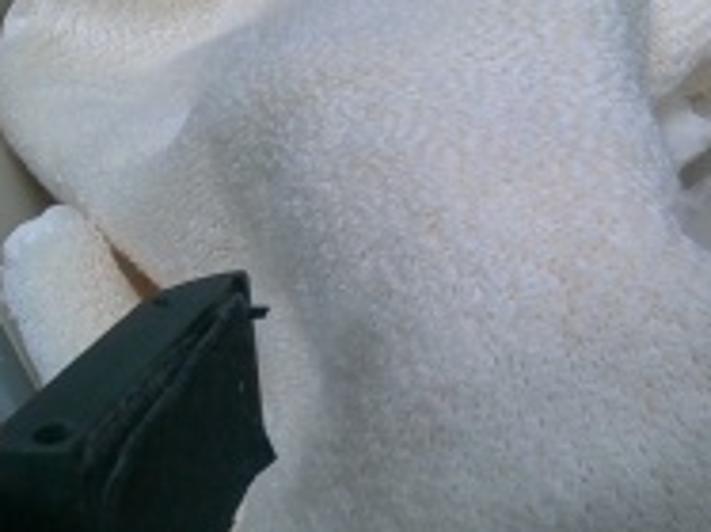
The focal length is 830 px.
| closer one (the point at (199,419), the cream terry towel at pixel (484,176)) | the point at (199,419) |
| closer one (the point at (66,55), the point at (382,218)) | the point at (382,218) |
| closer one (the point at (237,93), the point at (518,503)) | the point at (518,503) |
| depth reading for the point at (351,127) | 13.0 cm |
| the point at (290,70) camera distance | 14.5 cm |
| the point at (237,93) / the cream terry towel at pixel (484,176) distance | 5.8 cm |
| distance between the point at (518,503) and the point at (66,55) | 19.0 cm |
